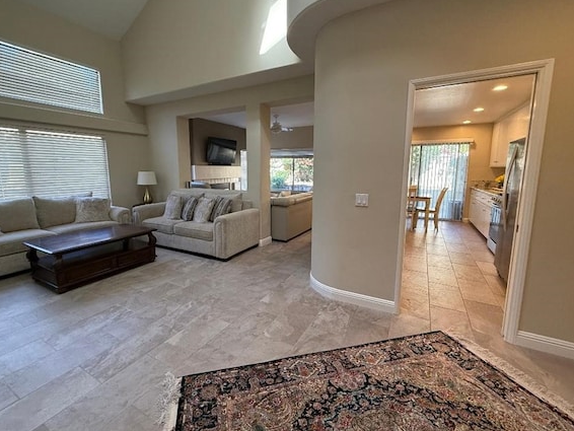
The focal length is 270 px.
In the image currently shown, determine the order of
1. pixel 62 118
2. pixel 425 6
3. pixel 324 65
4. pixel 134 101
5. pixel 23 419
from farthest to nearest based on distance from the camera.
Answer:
1. pixel 134 101
2. pixel 62 118
3. pixel 324 65
4. pixel 425 6
5. pixel 23 419

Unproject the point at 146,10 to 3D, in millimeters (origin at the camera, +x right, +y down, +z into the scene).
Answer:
(-2572, -3742, 4551)

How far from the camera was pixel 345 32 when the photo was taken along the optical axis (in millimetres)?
2410

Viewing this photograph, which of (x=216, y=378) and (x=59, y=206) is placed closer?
(x=216, y=378)

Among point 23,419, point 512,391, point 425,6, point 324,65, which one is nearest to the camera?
point 23,419

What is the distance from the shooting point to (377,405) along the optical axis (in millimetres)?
1654

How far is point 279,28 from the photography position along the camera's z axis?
11.2 feet

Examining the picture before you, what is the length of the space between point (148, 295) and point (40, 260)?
164cm

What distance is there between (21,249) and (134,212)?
1.65m

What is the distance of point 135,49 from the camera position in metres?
4.78

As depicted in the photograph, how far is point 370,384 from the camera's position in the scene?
180cm

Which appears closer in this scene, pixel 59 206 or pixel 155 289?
pixel 155 289

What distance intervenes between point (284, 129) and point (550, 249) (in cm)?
733

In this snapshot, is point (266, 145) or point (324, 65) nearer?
point (324, 65)

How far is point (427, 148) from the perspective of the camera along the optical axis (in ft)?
23.8

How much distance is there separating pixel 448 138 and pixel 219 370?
7360 mm

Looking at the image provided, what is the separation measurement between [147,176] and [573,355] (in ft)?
20.3

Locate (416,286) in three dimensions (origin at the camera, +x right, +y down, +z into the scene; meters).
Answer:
(1.50, 0.82, 3.25)

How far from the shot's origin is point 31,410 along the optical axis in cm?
151

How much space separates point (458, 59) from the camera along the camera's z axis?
2106 millimetres

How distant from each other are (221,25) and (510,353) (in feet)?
16.7

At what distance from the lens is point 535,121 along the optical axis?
6.52 ft

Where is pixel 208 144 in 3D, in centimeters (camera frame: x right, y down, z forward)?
(-230, -207, 748)
